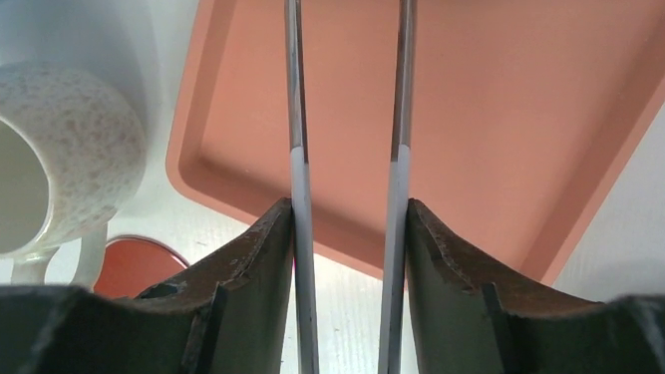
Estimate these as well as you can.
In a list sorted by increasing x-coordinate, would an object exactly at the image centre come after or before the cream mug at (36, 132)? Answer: after
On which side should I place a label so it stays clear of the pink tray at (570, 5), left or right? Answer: left
